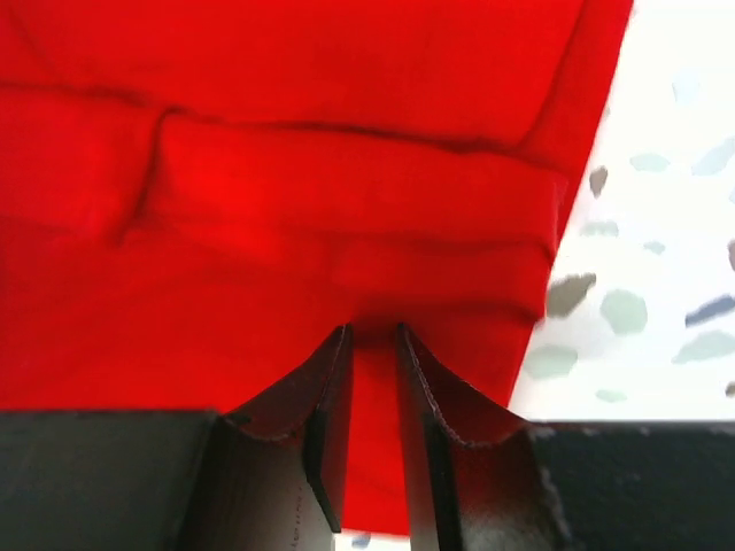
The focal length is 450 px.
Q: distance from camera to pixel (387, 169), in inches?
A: 5.1 inches
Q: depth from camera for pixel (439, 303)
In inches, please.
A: 5.9 inches
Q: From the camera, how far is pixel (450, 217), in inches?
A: 5.3 inches
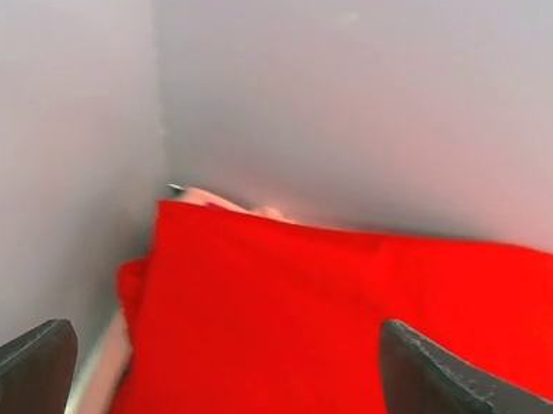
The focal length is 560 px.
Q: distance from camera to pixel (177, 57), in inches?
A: 12.1 inches
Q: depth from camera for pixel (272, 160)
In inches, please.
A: 13.9 inches
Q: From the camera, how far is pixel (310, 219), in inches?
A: 15.4 inches
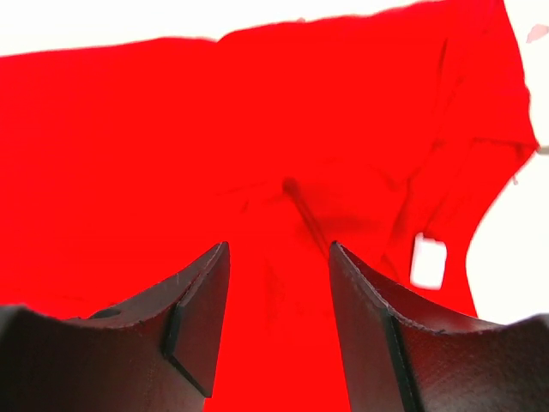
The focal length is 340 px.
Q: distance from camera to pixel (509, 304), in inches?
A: 7.9 inches
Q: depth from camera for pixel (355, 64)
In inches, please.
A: 6.8 inches
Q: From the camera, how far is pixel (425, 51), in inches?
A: 6.4 inches
